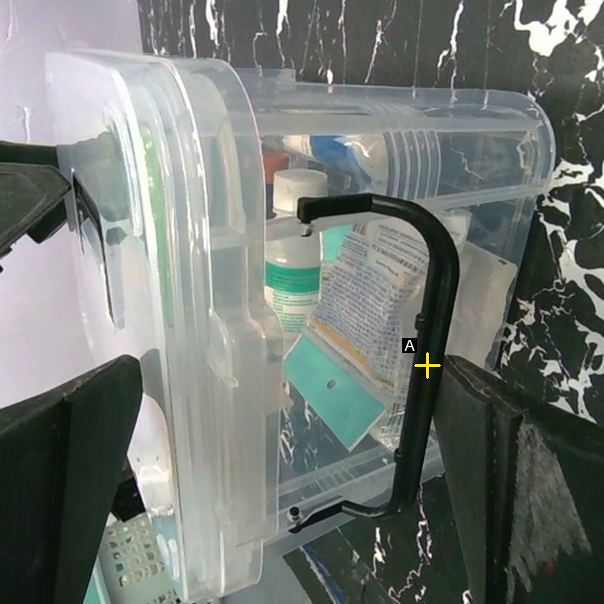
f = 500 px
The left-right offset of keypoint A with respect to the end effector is 3.7 cm right.
